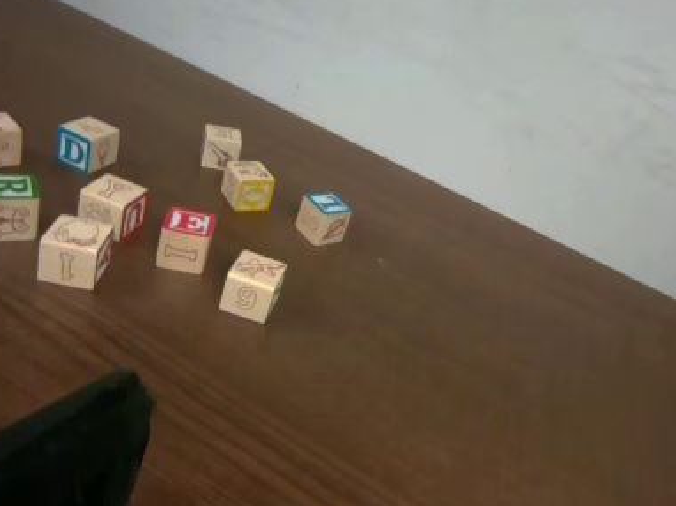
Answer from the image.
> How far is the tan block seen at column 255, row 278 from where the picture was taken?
0.354 metres or so.
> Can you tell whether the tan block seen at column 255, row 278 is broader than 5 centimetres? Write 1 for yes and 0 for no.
0
